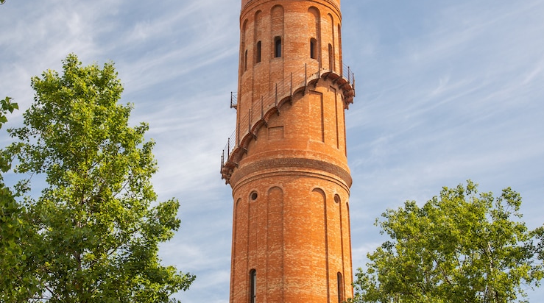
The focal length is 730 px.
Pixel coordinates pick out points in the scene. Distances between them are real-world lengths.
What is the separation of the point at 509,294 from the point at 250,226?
13.6 metres

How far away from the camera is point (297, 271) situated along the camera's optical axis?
28.6 meters

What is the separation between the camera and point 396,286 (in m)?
20.5

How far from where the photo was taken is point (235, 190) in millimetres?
32148

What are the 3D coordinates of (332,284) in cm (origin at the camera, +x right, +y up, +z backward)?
(236, -522, -2890)

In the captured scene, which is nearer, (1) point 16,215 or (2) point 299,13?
(1) point 16,215

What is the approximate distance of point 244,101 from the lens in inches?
1292

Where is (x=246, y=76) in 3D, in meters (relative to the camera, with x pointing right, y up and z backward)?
(-1.18, 3.41, -33.16)

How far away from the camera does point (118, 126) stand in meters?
18.8

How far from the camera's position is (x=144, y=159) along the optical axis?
19.2 m

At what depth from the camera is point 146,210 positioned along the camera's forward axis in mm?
18186

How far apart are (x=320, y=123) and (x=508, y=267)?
1359 cm

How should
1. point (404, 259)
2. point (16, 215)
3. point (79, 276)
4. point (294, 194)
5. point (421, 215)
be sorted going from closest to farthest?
point (16, 215) → point (79, 276) → point (404, 259) → point (421, 215) → point (294, 194)

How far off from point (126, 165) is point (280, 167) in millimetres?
12696

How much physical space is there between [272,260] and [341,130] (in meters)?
6.96

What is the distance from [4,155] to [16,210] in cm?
214

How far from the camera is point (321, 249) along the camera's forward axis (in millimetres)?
29341

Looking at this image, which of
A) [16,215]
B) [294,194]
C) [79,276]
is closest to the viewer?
[16,215]

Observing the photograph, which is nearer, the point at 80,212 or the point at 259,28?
the point at 80,212

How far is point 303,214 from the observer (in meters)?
29.7

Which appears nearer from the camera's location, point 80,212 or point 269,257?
point 80,212

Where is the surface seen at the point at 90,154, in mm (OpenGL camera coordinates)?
(-4623, -67, -18297)

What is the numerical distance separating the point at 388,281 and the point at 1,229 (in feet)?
42.0
